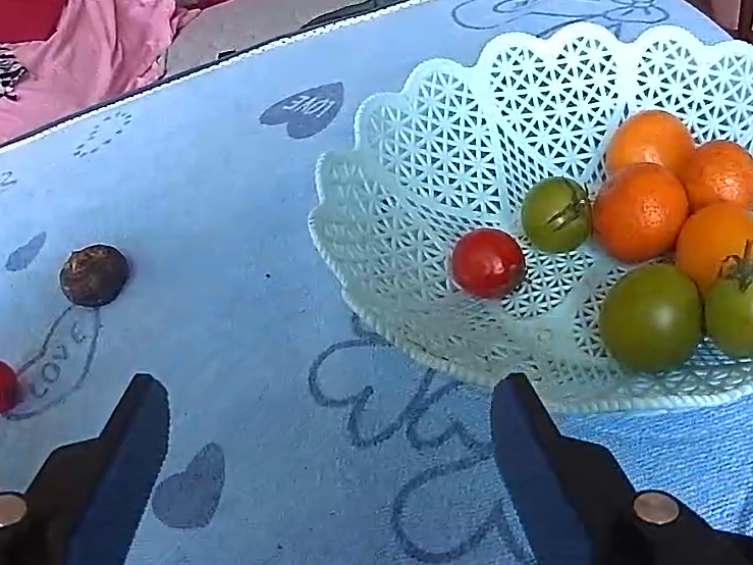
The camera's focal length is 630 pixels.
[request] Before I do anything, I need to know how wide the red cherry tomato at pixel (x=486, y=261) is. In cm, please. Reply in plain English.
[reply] The red cherry tomato at pixel (x=486, y=261) is approximately 2.8 centimetres in width.
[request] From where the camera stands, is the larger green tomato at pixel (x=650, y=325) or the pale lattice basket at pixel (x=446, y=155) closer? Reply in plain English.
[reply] Weighing the larger green tomato at pixel (x=650, y=325) against the pale lattice basket at pixel (x=446, y=155) for camera distance, the nearer is the larger green tomato.
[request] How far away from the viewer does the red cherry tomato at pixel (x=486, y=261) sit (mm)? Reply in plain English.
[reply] From the viewpoint of this photo, the red cherry tomato at pixel (x=486, y=261) is 225 millimetres away.
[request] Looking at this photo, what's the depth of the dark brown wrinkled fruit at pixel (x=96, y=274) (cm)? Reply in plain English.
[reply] Seen from the camera, the dark brown wrinkled fruit at pixel (x=96, y=274) lies at a depth of 32.5 centimetres.
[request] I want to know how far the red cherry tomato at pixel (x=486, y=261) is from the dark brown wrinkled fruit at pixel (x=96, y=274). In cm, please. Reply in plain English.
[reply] From the red cherry tomato at pixel (x=486, y=261) to the dark brown wrinkled fruit at pixel (x=96, y=274) it is 20.9 centimetres.
